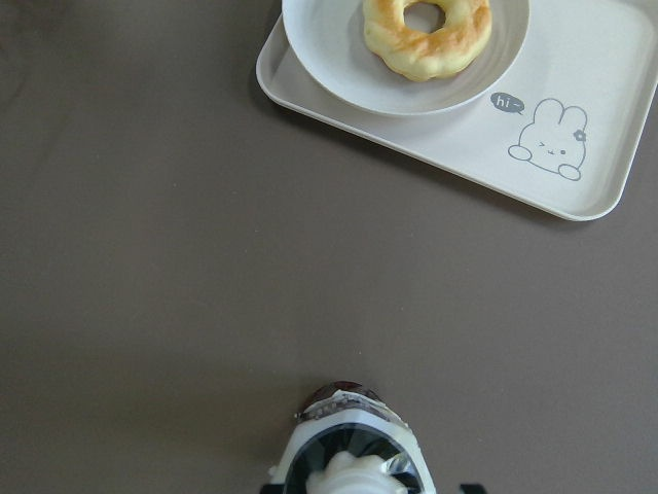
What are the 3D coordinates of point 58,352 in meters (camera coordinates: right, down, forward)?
(-0.204, 0.080, 0.356)

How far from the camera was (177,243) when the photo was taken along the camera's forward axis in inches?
14.67

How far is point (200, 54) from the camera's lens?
0.41 metres

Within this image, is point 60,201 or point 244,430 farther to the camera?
point 60,201

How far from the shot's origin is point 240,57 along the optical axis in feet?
1.33

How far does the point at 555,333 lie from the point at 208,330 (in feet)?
0.85

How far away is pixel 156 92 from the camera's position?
40.1 cm

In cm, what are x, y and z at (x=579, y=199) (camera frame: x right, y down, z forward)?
(19.5, -3.6, 37.1)

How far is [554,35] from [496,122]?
0.320 ft

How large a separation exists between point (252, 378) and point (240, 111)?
0.21 m

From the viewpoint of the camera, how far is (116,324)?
1.181ft

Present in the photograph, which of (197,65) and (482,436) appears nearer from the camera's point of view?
(482,436)

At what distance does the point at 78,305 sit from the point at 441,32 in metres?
0.35

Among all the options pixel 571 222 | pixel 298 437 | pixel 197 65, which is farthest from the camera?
pixel 197 65

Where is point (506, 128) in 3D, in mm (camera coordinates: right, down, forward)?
(143, -95, 385)

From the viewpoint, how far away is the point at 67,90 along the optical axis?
0.40 m

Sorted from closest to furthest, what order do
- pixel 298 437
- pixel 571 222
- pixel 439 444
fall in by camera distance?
1. pixel 298 437
2. pixel 439 444
3. pixel 571 222

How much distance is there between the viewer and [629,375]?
0.34m

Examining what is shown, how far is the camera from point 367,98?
38.9 cm

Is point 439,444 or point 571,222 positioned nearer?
point 439,444

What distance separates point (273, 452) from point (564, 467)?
0.20 metres

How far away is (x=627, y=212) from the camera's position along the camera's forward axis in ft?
1.21

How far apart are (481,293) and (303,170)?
0.17 meters
